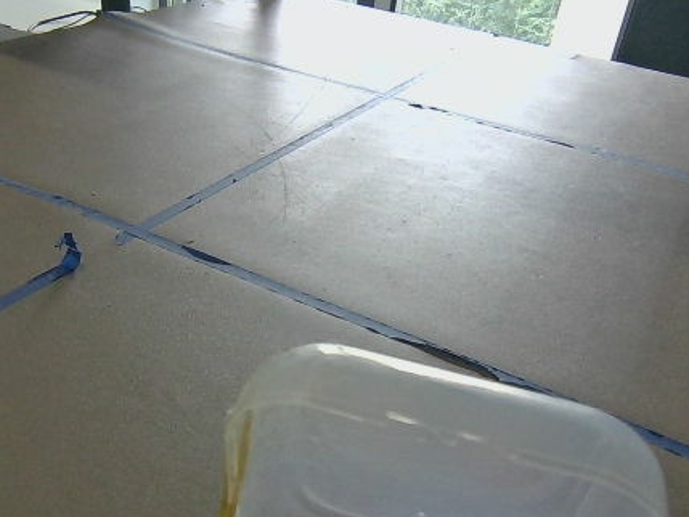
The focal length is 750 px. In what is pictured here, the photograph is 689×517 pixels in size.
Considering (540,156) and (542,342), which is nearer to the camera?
(542,342)

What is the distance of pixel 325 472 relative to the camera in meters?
0.322

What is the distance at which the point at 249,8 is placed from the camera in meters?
1.123

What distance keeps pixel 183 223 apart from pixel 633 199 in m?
0.381

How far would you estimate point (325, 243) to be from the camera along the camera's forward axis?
1.695 feet

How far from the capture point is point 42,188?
0.535 meters

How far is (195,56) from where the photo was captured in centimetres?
87.2

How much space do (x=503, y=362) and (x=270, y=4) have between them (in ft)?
2.919

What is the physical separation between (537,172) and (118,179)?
36.2 cm

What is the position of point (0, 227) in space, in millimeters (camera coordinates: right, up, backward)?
(-225, 21, -480)

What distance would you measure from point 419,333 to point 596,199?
0.280 metres

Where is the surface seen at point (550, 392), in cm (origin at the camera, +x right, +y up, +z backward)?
(10.9, -7.2, -40.1)

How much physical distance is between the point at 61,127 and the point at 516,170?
39.9 cm

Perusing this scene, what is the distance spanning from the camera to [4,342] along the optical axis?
378mm

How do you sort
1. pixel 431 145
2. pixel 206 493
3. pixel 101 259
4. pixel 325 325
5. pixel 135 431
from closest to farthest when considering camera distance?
1. pixel 206 493
2. pixel 135 431
3. pixel 325 325
4. pixel 101 259
5. pixel 431 145

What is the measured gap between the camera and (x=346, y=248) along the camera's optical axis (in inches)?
20.22

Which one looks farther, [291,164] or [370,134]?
[370,134]

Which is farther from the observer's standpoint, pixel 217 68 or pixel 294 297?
pixel 217 68

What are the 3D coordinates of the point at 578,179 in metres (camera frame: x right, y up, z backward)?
(0.207, 0.070, -0.675)

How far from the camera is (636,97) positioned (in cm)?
93.1

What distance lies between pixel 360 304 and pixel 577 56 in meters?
0.771

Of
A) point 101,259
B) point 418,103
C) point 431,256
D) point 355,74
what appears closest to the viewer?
point 101,259

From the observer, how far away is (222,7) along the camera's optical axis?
1.114 metres
